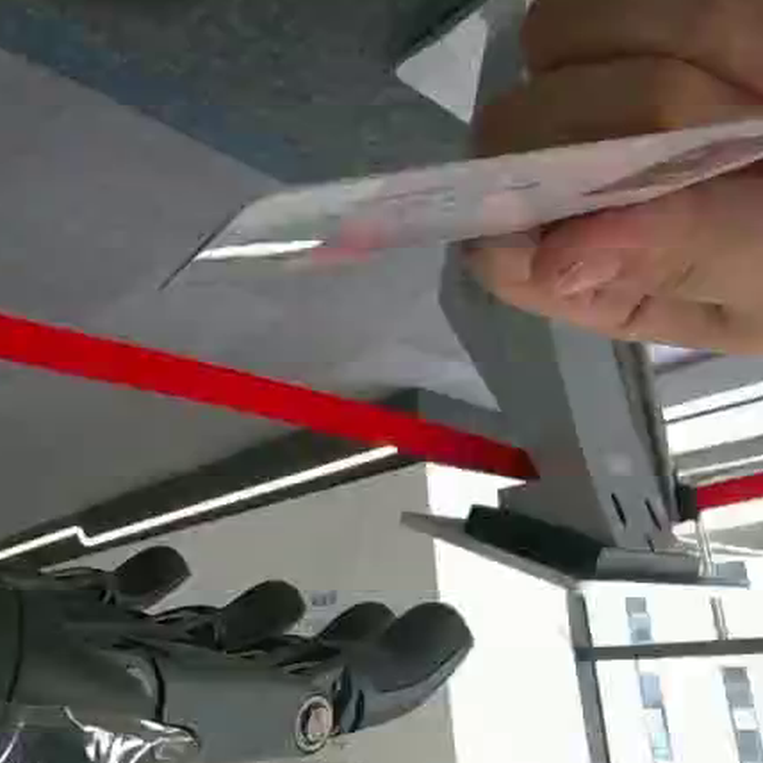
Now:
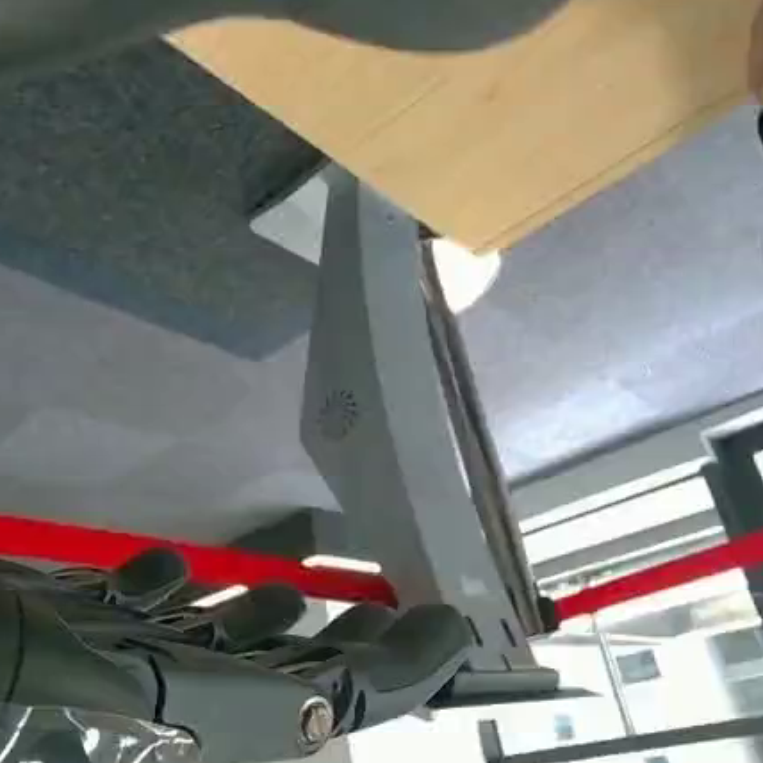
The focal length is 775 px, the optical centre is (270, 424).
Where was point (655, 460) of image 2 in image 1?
out of view
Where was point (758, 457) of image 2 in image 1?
out of view
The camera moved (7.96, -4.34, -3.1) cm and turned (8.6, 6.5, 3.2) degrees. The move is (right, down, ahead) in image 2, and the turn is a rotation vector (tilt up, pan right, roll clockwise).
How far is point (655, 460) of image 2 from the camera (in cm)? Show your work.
Same point in image 1: out of view, so can't triangulate
Depth ≈ 322.4 cm
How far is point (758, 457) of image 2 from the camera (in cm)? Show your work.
Same point in image 1: out of view, so can't triangulate
Depth ≈ 319.7 cm
